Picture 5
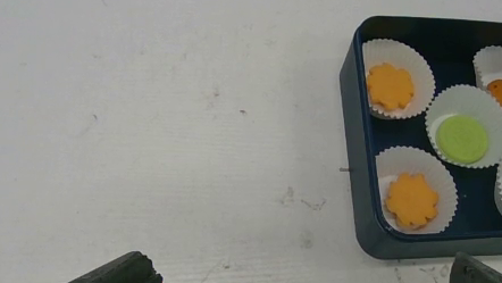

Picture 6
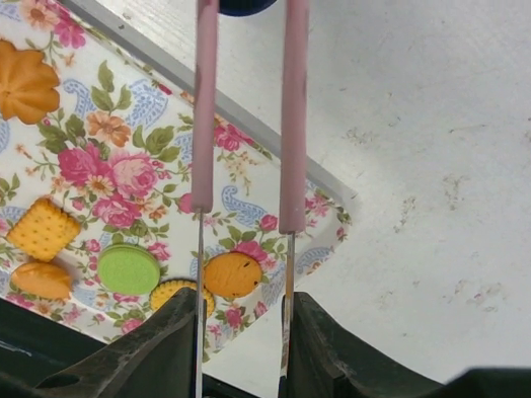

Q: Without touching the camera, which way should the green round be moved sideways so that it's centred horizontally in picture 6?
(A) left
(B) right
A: B
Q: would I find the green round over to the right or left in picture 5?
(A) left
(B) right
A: B
